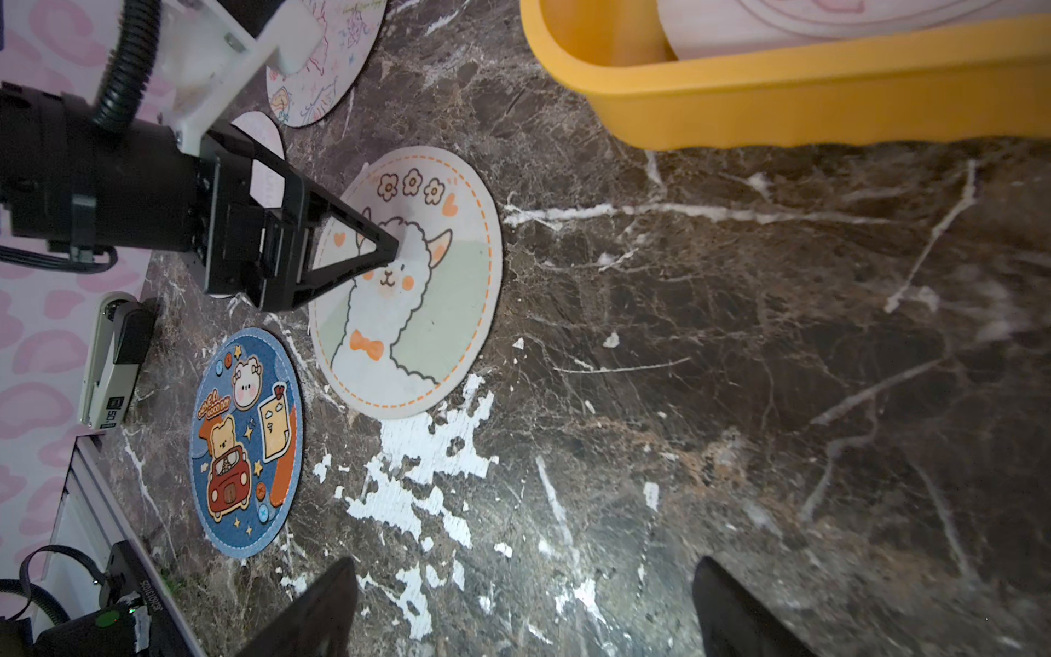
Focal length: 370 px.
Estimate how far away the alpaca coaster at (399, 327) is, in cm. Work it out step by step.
Real size ≈ 17.4 cm
Opposite edges: (369, 415), (449, 153)
Size in the image = √((449 - 369)² + (415 - 153)²) = 274 px
Depth = focal length × real size / size in the image = 370 × 17.4 / 274 = 23.5 cm
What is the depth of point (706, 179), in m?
0.170
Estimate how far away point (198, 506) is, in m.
0.345
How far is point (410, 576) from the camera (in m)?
0.225
